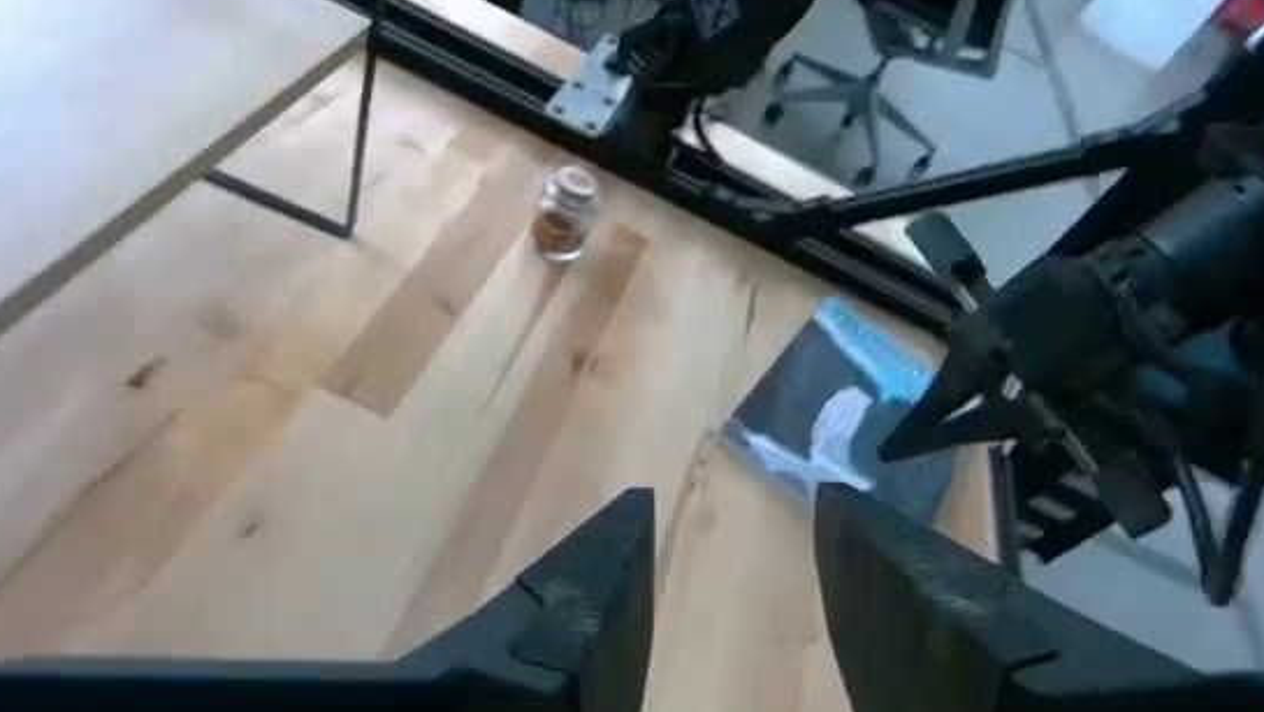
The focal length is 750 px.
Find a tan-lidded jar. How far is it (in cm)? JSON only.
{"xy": [564, 221], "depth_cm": 52.9}
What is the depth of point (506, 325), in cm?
49.1
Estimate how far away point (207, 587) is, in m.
0.326
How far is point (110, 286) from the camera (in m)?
0.399
